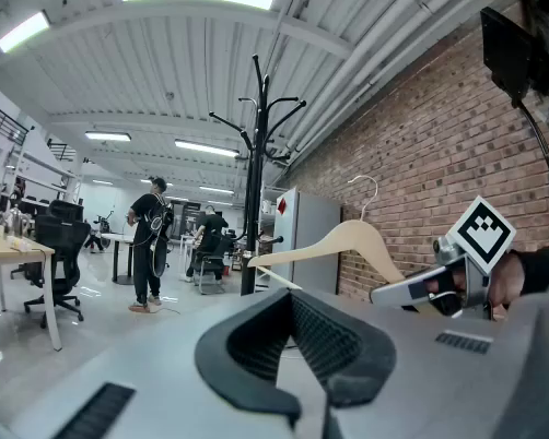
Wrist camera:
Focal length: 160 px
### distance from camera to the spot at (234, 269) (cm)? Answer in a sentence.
From the lens, the spot at (234, 269) is about 473.0 cm away.

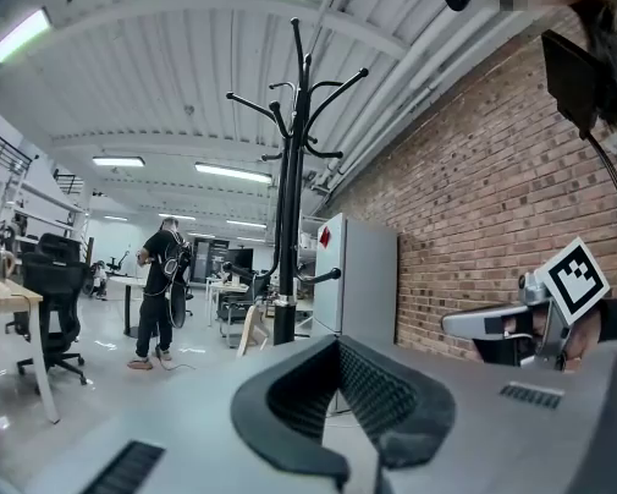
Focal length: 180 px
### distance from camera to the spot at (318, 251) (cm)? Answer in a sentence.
From the lens, the spot at (318, 251) is about 170.8 cm away.

